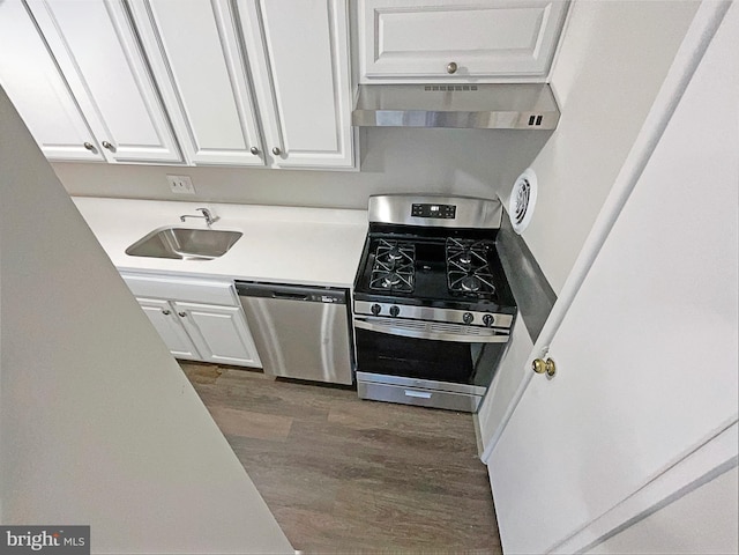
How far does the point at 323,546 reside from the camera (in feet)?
4.39

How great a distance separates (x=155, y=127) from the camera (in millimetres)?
1471

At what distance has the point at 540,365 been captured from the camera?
0.92 m

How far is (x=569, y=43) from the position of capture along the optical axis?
3.34 ft

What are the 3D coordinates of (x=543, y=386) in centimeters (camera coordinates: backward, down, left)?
(-96, 33, -53)

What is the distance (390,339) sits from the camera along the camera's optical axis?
4.93 ft

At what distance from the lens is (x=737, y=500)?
16.2 inches

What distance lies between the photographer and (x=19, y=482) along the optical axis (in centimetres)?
28

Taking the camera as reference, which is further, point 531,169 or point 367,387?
point 367,387

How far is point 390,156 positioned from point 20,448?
164 cm

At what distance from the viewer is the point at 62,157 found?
1.65 m

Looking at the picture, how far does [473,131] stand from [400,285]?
33.4 inches

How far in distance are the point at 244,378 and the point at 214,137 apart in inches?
54.8

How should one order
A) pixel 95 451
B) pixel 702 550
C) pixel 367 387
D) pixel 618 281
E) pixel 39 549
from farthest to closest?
pixel 367 387, pixel 618 281, pixel 702 550, pixel 95 451, pixel 39 549

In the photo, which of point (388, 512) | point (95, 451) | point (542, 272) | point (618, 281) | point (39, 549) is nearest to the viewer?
point (39, 549)

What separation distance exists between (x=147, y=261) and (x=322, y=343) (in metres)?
0.93

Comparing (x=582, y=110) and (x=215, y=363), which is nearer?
(x=582, y=110)

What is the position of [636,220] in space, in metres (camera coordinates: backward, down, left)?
(-0.61, -0.11, -0.52)

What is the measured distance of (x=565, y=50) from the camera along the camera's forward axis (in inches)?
41.0

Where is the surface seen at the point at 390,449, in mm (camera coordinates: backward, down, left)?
(-1640, 884, -110)

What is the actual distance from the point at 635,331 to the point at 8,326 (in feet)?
2.89

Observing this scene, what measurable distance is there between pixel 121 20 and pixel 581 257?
1.78 m

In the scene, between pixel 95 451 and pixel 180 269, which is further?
pixel 180 269
